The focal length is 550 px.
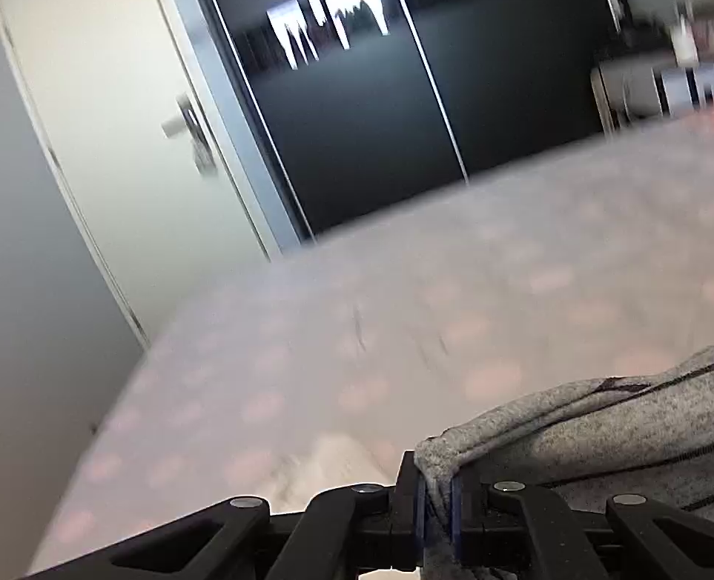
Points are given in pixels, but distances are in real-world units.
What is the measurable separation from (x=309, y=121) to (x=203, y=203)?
566 mm

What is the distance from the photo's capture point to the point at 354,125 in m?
2.25

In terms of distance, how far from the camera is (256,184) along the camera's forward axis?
230.6 centimetres

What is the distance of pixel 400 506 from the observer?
0.351 ft

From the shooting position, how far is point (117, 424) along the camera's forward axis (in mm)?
1039

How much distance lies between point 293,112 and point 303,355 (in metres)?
1.54

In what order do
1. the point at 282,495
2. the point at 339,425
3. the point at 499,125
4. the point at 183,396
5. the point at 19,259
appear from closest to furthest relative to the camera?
the point at 282,495
the point at 339,425
the point at 183,396
the point at 19,259
the point at 499,125

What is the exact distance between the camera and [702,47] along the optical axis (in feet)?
4.76

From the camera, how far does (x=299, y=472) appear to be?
2.156 feet

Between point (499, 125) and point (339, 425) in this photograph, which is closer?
point (339, 425)

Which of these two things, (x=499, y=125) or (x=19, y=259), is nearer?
(x=19, y=259)

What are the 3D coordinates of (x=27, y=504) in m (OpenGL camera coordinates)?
(-1.147, -0.680, -1.542)

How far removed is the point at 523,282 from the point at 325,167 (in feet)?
5.17

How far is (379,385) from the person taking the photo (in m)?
0.77

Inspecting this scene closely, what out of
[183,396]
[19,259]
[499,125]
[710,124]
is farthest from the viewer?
[499,125]

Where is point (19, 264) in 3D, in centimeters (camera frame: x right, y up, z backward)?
(-135.2, 12.6, -192.1)

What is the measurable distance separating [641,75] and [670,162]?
2.152 ft

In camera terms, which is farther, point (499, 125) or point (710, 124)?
point (499, 125)

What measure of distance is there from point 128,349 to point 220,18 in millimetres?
1539

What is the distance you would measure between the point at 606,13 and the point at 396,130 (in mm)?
1070

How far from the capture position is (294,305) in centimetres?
120.1

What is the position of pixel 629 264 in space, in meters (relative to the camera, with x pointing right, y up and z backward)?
(0.420, 0.046, -0.793)

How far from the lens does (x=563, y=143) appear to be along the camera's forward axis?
7.310 ft
